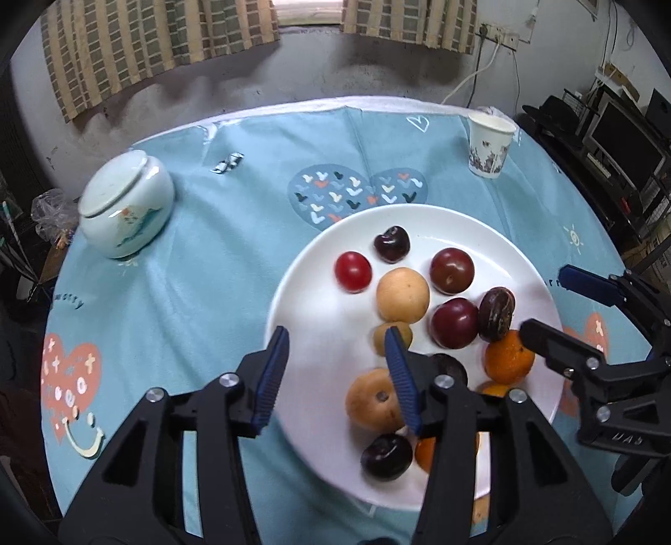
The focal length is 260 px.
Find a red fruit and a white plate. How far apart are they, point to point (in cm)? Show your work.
Red fruit: at (352, 269), depth ≈ 19.6 cm
White plate: at (329, 324), depth ≈ 19.8 cm
Difference across the image ≈ 4.7 cm
Depth difference = 19.8 - 19.6 = 0.2 cm
Distance = √(difference across the image² + depth difference²) = √(4.7² + 0.2²) = 4.7 cm
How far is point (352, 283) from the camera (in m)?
0.20
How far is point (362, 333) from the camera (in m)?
0.20
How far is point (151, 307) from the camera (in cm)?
20.1
